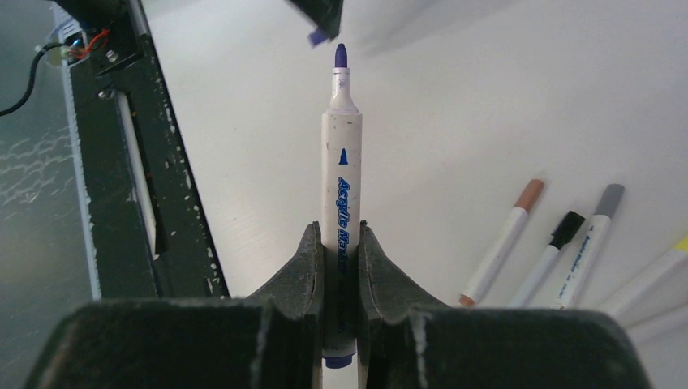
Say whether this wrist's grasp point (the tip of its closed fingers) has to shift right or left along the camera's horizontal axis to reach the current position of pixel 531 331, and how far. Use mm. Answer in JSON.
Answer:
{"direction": "right", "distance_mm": 19}

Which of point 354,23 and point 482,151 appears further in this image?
point 354,23

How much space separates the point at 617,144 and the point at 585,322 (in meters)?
0.342

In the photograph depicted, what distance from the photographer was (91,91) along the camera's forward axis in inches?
17.64

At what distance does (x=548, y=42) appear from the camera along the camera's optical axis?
0.347 m

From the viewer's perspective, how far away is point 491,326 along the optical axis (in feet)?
0.109

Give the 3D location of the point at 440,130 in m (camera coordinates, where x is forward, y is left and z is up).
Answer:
(0.336, -0.090, 0.061)

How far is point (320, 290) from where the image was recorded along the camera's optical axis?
0.273ft

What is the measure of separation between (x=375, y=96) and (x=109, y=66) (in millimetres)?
357

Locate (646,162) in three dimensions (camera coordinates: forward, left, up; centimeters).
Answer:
(28.8, -25.0, 2.7)

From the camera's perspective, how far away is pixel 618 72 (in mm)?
321

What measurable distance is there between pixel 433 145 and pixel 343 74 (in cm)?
24.0

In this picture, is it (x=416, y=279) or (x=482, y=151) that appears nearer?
(x=416, y=279)

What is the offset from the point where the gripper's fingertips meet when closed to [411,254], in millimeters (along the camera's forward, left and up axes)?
(151, -57, -35)

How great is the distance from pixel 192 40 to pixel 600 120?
46.9 cm

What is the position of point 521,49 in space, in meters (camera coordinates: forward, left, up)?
(0.350, -0.176, 0.146)

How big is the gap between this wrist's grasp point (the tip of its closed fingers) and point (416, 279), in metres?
0.165

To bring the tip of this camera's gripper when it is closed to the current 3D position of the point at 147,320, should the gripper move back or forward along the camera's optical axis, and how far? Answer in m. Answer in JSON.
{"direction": "back", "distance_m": 0.116}

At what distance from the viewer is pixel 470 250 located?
0.958 feet

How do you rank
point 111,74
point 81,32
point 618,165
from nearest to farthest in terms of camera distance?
1. point 618,165
2. point 111,74
3. point 81,32

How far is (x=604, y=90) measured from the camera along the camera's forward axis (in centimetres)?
31.7

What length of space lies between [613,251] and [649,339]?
63mm

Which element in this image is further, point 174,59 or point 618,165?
point 174,59

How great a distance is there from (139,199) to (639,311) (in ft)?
1.509

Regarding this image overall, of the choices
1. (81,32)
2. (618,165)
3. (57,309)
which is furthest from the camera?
(81,32)

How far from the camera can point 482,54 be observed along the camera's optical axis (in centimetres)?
35.6

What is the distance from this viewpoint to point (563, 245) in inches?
10.90
